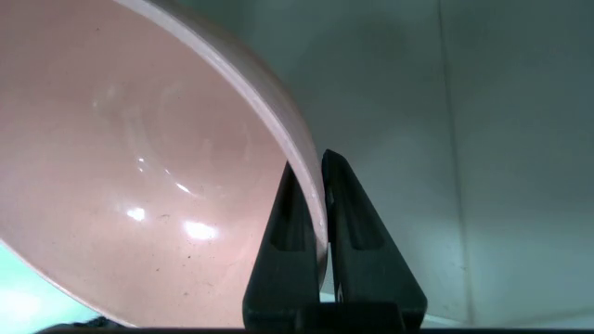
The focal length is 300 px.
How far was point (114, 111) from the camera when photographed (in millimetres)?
143

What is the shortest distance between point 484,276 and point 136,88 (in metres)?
0.234

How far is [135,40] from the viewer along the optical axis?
0.118 m

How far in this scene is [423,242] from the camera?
0.225 metres

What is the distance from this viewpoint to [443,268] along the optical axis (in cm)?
21.6

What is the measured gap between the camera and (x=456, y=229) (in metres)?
0.225

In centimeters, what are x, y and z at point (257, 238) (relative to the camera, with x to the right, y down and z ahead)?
(-1.7, 3.3, 14.1)

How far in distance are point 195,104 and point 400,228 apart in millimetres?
173

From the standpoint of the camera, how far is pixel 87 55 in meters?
0.121

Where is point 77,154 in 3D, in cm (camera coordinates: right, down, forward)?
(-10.4, -0.6, 14.5)

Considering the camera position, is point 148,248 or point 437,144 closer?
point 148,248

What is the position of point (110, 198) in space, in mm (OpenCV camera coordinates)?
(-94, 16, 155)

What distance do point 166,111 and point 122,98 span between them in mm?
19

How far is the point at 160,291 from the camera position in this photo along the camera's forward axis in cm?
14.7

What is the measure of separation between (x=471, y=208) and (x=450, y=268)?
0.163 feet

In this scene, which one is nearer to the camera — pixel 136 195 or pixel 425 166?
pixel 136 195

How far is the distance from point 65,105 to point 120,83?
0.026m

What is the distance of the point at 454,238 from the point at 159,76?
22.0cm

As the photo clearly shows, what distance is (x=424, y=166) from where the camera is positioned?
0.251m

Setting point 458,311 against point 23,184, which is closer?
point 23,184

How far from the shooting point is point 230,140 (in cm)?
14.5
